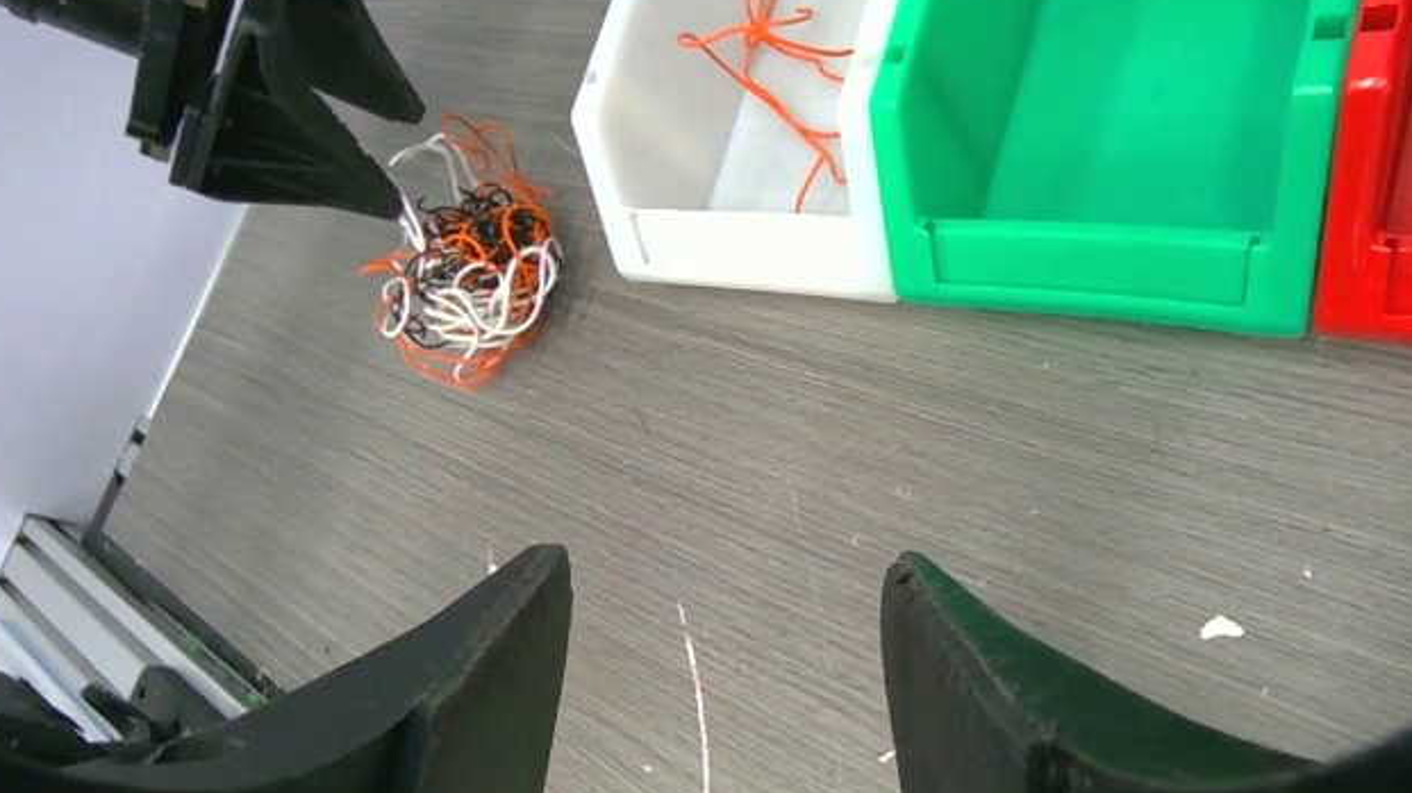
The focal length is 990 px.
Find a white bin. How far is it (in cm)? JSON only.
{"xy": [699, 162], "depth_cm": 40.3}
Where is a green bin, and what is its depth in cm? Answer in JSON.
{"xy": [1122, 30], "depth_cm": 33.8}
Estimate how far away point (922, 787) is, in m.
0.113
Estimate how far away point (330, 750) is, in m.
0.071
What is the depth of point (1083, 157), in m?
0.332
